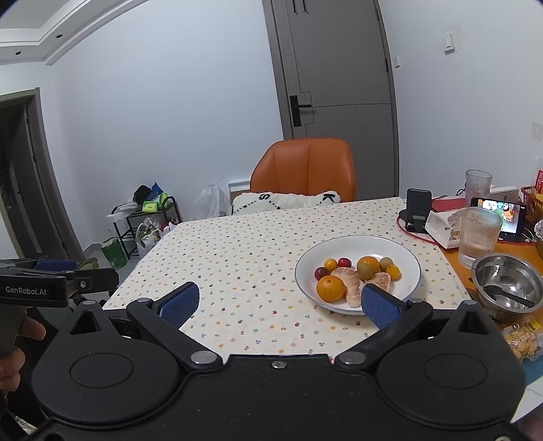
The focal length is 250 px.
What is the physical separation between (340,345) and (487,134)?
39.80 inches

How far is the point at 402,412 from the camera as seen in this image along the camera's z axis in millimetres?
36

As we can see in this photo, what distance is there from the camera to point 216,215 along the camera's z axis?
1.850m

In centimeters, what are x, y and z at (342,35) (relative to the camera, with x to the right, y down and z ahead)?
(47.3, -140.3, 145.3)

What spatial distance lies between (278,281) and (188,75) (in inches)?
74.54

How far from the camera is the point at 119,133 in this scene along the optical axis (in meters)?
1.860

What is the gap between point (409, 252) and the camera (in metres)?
0.400

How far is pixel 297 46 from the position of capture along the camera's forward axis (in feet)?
4.987

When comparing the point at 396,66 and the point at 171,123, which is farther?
the point at 171,123

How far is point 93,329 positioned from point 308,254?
0.405 meters

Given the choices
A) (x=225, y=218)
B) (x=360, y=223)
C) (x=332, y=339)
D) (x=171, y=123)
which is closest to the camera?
(x=332, y=339)

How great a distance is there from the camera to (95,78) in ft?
5.327

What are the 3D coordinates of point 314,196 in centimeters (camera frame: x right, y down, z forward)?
(13.7, -10.9, 98.1)

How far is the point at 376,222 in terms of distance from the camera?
604mm

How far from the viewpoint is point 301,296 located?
1.342 ft

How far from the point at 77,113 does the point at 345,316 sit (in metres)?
2.850

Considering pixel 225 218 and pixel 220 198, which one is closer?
pixel 225 218

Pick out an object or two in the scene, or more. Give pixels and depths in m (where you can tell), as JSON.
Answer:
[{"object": "ribbed glass", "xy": [479, 235]}, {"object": "steel bowl", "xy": [507, 285]}, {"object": "white plate", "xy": [411, 267], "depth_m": 0.377}]
